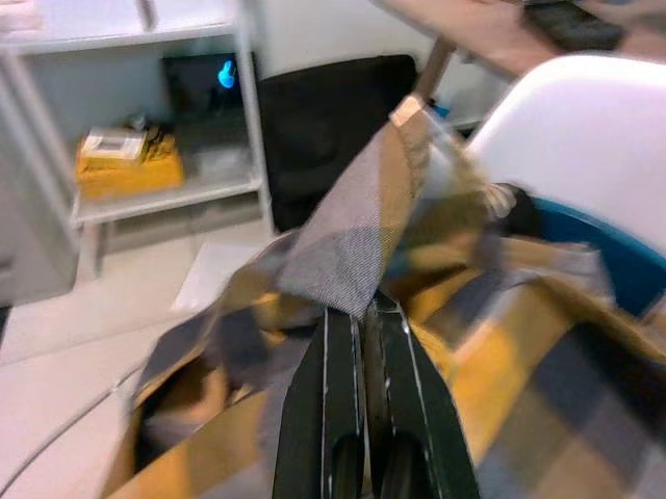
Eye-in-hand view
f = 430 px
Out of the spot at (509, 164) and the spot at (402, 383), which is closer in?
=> The spot at (402, 383).
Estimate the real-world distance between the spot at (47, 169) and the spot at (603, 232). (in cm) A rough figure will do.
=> 122 cm.
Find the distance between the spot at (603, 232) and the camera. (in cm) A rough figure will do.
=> 40 cm.
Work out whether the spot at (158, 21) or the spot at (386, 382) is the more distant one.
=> The spot at (158, 21).
